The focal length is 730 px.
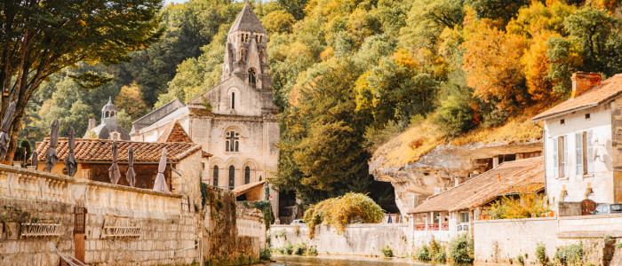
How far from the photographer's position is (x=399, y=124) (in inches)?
2115

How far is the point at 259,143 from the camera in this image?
7156 cm

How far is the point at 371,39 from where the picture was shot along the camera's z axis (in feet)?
254

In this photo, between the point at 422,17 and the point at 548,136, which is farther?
the point at 422,17

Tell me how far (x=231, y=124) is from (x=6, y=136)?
180 ft

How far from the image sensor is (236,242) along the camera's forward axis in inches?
1283

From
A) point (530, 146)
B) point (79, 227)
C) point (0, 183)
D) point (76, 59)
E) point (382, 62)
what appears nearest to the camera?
point (0, 183)

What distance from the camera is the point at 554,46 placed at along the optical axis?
37438 mm

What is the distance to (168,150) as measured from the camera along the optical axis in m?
26.6

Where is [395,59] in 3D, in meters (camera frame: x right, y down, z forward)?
(6.42, -5.55, 54.94)

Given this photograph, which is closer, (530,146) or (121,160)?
(121,160)

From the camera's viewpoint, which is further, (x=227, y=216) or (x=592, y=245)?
(x=227, y=216)

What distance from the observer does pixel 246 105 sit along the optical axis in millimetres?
71312

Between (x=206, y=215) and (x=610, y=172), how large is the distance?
1510 cm

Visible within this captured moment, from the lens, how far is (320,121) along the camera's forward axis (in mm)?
60094

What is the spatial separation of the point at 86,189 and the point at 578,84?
70.8ft

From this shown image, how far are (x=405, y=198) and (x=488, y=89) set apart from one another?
12.9m

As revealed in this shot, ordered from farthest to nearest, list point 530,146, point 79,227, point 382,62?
point 382,62
point 530,146
point 79,227

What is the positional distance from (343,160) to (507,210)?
102 feet

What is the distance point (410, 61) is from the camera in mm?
55000

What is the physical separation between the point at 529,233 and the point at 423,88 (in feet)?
91.1

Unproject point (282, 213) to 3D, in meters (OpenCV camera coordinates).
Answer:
(-2.87, 7.99, 72.12)

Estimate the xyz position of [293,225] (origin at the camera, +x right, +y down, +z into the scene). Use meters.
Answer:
(-1.26, 6.73, 52.66)
